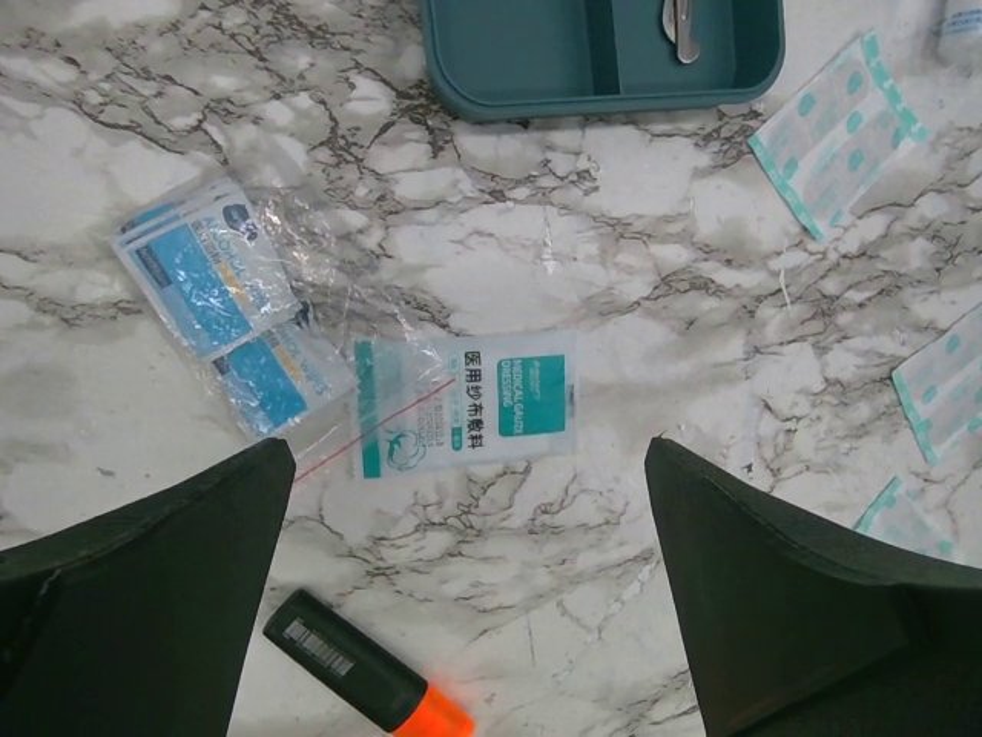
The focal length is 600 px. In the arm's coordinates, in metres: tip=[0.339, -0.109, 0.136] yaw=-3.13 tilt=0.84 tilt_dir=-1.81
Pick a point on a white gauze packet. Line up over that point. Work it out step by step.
White gauze packet: pixel (470, 403)
Going straight down, the gripper lands at: (408, 402)
Gap right in the image ≈ 0.027 m
Gap up in the image ≈ -0.001 m
Image right, in the arm's axes = (cos(yaw), sin(yaw)) = (cos(-3.13), sin(-3.13)) = (-1.000, -0.012)
Image up, in the arm's axes = (-sin(yaw), cos(yaw)) = (0.012, -1.000)
Move = gap right · image right + gap up · image up = 0.027 · (-1.000, -0.012) + (-0.001) · (0.012, -1.000) = (-0.027, 0.001) m
Target = tip + move = (0.339, -0.109) + (-0.027, 0.001) = (0.312, -0.108) m
Distance to move = √((-0.027)² + 0.001²) = 0.027 m
Lined up before the move (within 0.02 m)? 0.027 ≥ 0.02, so no
